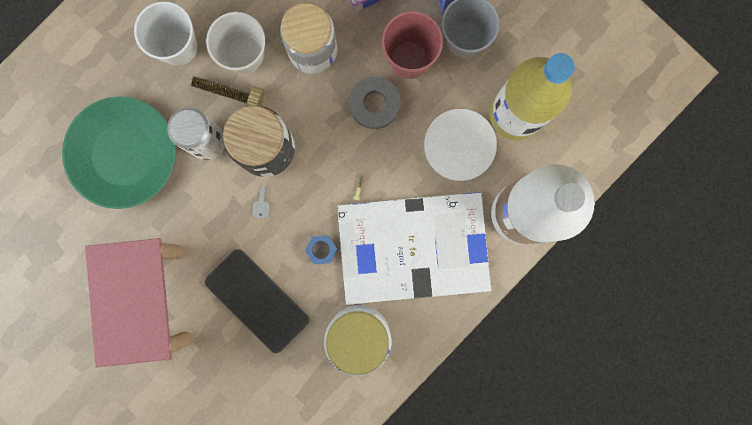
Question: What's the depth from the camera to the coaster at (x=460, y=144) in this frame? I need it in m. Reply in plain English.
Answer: About 1.24 m from the camera.

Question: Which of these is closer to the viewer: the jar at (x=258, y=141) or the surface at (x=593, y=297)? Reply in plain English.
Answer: The jar at (x=258, y=141), by the look of it.

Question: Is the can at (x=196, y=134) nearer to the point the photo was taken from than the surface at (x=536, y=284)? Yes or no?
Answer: Yes.

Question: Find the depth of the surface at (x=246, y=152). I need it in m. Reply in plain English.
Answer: 1.11 m from the camera.

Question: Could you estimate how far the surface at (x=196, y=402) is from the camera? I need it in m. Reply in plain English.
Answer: It's 1.23 m away.

